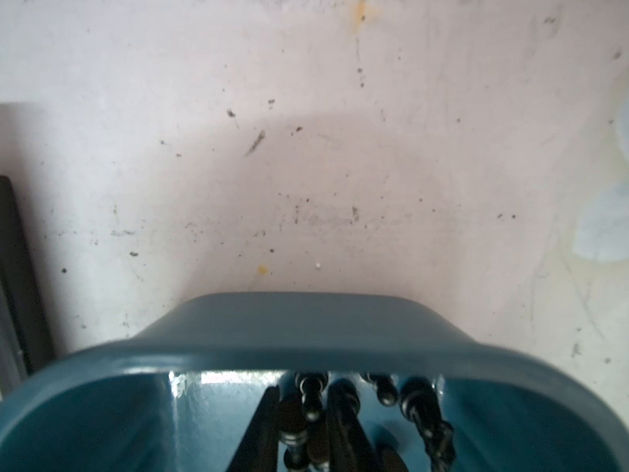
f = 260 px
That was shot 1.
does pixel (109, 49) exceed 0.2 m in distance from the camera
no
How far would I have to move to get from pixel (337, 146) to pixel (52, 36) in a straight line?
0.116 m
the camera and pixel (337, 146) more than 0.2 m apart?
no
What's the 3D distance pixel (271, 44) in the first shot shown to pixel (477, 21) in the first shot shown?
0.078 m
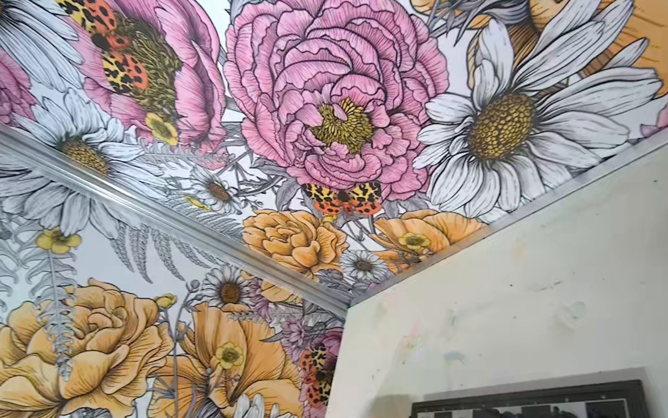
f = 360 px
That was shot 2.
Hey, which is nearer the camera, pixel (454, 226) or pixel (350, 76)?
pixel (350, 76)
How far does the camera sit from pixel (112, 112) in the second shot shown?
0.687 m
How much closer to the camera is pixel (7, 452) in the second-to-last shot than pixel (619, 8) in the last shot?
0.324 m
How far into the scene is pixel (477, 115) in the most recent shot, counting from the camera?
0.501 m
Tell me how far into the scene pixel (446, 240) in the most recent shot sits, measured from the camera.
0.711 m
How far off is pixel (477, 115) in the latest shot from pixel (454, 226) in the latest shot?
0.231 m
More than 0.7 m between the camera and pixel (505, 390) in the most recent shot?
no
